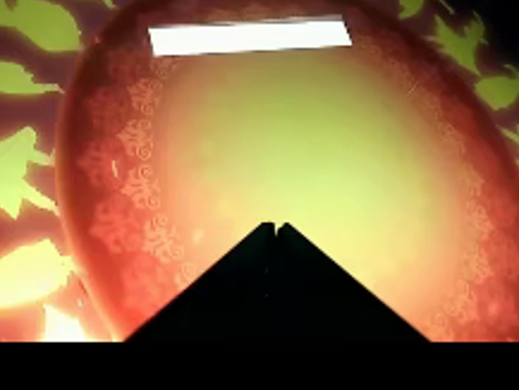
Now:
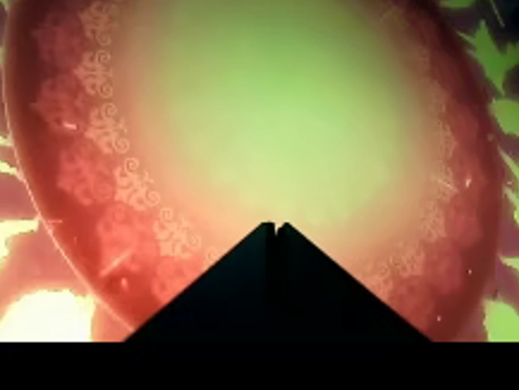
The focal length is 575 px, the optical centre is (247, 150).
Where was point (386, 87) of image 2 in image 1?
[416, 154]
